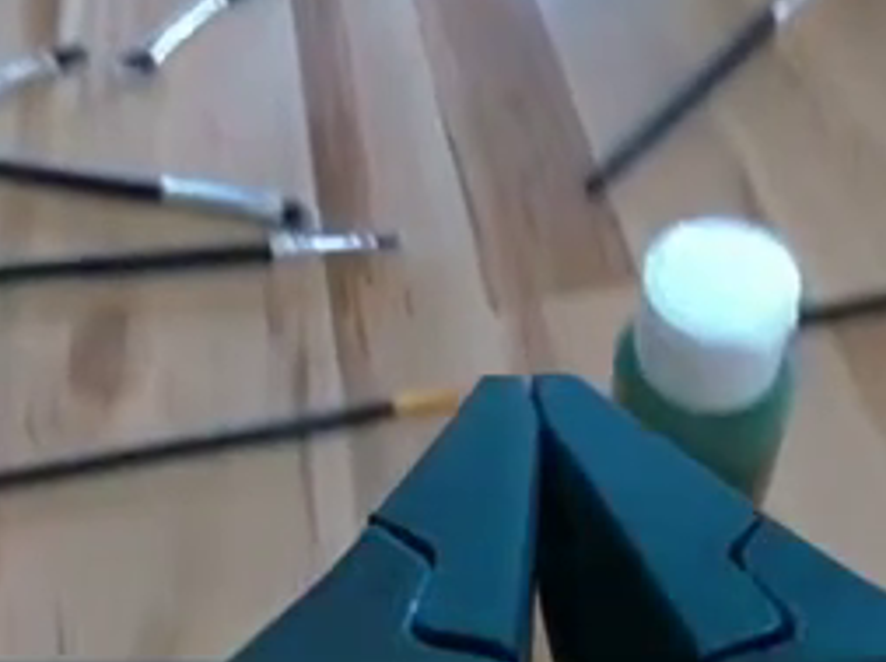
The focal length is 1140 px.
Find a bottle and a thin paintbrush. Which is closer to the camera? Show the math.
Bottle: at (702, 366), depth ≈ 18.9 cm
Thin paintbrush: at (365, 411), depth ≈ 29.7 cm
Depths: 18.9 < 29.7
Answer: bottle
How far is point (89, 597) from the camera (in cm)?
26.8
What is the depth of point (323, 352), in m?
0.313
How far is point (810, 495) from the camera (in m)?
0.274
